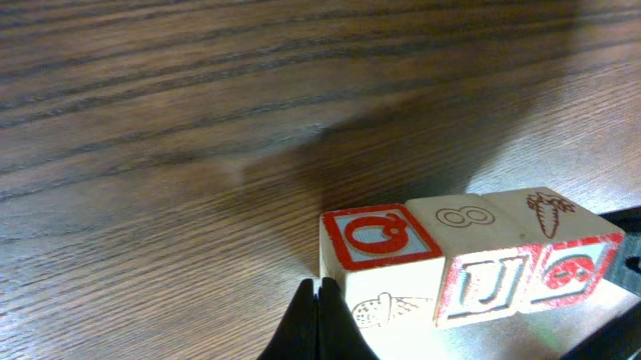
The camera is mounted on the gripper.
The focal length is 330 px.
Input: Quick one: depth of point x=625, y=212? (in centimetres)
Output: Estimated at 11.6 cm.
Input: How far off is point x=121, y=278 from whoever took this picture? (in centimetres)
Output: Depth: 8.7 cm.
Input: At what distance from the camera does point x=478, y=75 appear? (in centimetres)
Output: Approximately 11.6 cm.
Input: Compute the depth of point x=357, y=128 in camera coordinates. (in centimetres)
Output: Roughly 10.2 cm.
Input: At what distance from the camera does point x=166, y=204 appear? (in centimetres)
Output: Maybe 8.5 cm.
